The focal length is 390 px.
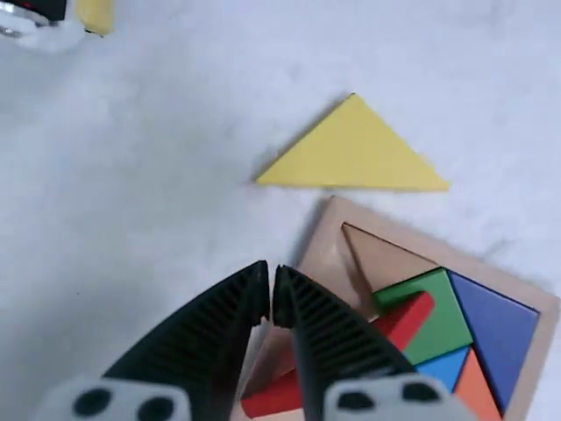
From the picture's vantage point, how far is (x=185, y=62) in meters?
0.201

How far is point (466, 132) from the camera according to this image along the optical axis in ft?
0.666

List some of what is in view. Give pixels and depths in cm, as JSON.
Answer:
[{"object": "yellow triangle", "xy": [356, 153], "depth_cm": 18.9}, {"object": "square wooden tray", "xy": [327, 254], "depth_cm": 18.7}]

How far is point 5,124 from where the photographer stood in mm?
191

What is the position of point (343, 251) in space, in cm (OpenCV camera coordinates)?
(2.5, 1.9, 18.7)

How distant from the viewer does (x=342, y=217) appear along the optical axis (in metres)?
0.185

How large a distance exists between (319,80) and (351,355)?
0.153m

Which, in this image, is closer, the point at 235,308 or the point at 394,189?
the point at 235,308

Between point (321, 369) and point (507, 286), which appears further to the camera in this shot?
point (507, 286)

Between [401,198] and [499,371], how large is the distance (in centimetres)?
8.8

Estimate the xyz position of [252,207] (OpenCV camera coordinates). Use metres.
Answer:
(-0.018, -0.002, 0.191)

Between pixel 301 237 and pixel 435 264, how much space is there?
6.3cm

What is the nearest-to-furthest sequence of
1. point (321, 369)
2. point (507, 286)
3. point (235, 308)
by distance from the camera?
point (321, 369) → point (235, 308) → point (507, 286)

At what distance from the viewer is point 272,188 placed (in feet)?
0.634

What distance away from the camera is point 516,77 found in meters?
0.209

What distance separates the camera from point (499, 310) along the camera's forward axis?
179mm

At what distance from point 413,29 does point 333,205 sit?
0.107 m

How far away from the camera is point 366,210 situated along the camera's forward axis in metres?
0.187
